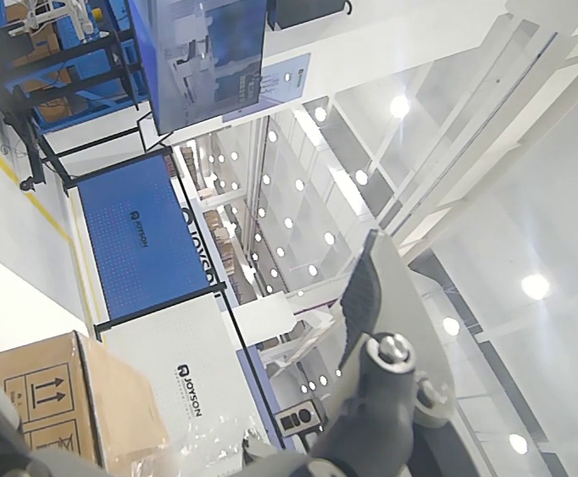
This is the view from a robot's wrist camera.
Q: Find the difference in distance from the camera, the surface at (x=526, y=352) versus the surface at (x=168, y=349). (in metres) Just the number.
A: 2.50
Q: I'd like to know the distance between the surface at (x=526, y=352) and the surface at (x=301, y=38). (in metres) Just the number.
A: 4.55
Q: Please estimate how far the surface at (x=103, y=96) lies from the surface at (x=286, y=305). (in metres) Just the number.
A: 4.00
